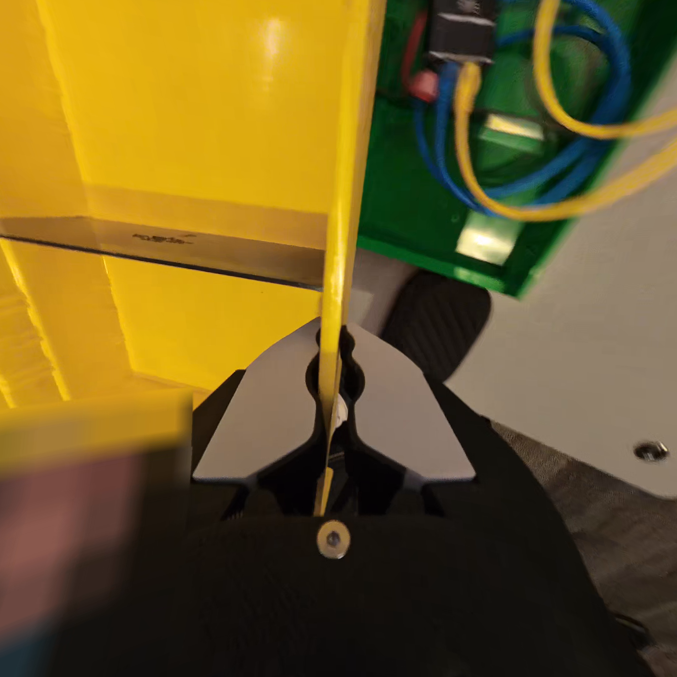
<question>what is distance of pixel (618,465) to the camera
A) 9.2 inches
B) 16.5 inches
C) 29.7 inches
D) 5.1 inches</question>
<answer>B)</answer>
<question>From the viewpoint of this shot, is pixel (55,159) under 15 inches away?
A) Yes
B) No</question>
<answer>A)</answer>
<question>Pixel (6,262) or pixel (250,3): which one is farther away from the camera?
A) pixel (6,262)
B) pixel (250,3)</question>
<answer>A)</answer>
